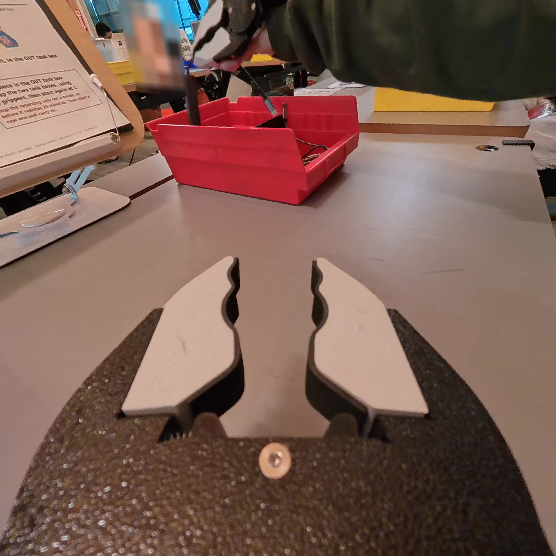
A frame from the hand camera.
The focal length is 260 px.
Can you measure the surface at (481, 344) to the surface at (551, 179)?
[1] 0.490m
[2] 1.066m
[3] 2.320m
[2] 1.066m
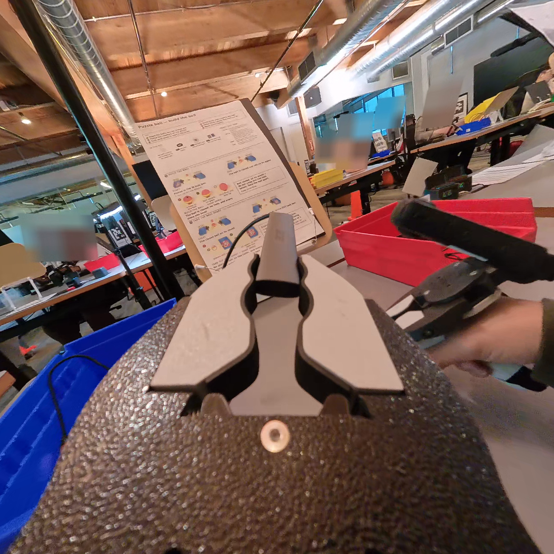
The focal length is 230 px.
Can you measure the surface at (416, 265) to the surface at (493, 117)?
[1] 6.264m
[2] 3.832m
[2] 3.832m
